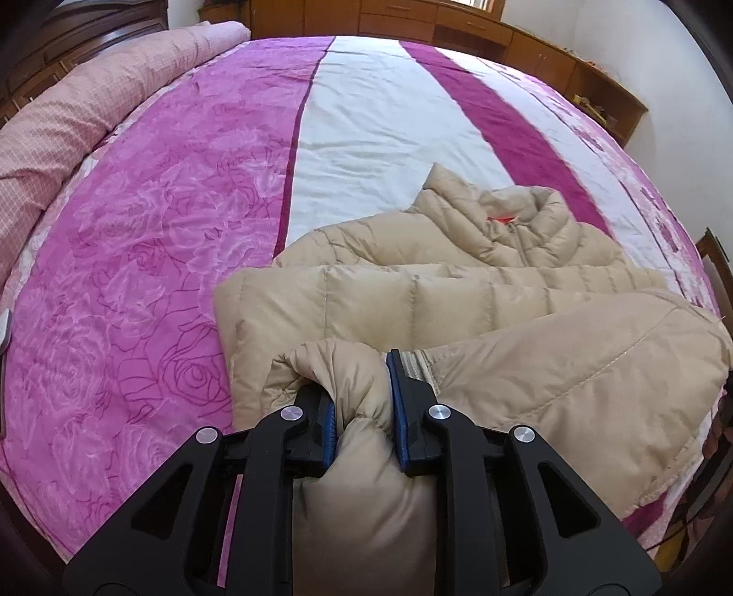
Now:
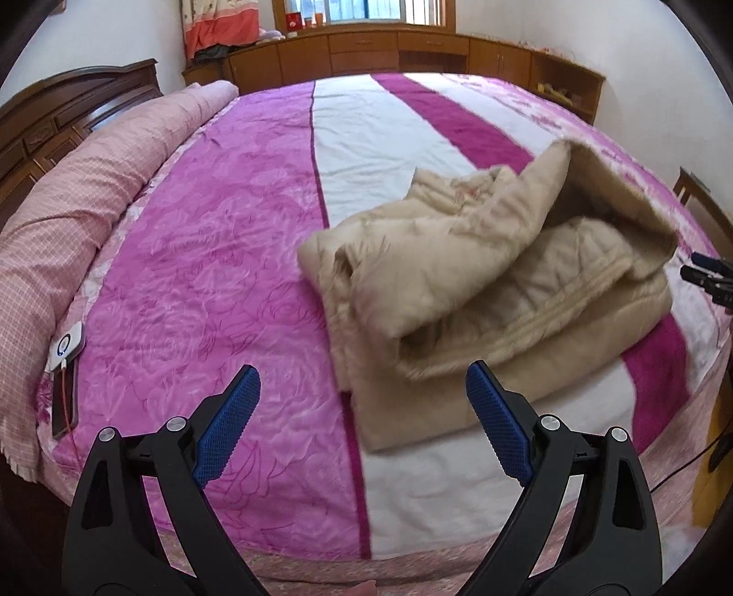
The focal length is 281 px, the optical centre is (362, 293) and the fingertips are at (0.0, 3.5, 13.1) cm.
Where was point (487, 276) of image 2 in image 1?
out of view
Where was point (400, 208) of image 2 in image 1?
[399, 232]
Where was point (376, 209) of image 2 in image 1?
[363, 224]
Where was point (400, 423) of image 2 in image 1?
out of view
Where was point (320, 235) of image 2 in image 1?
[247, 281]
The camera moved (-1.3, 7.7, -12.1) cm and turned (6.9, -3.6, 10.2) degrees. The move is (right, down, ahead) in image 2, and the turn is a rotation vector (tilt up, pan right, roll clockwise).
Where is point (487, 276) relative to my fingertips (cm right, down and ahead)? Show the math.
Same point in image 1: out of view, so can't triangulate
Estimated depth: about 14.2 cm
Right of the camera: about 6.8 cm
Down from the camera: about -0.9 cm
Offset = (right, down, depth) - fingertips = (6.8, -0.9, 14.2) - (0.0, 3.5, 13.1) = (6.8, -4.4, 1.1) cm
Would closing now pinch that exact spot? no
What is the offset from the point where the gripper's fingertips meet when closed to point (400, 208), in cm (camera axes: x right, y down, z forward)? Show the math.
Same point in image 1: (399, 232)
Lens distortion: small
Corrected for the turn = (399, 232) rotated by (-6.9, 3.6, -10.2) degrees = (408, 259)
Disparity in y = 259 - 208 = 51 px
Pixels from centre = 259 - 293 = -34 px
Depth = (focal length * move down - pixels from centre * move ahead) / disparity = (281 * 7.7 - (-34) * (-12.1)) / 51 = (2163.7 - 411.4) / 51 = 1752.3 / 51 = 34.4 cm
Right of the camera: about 4.8 cm
Down from the camera: about -10.7 cm
Offset = (right, down, depth) - fingertips = (4.8, -10.7, 34.4) - (0.0, 3.5, 13.1) = (4.8, -14.2, 21.3) cm
Would closing now pinch that exact spot? no
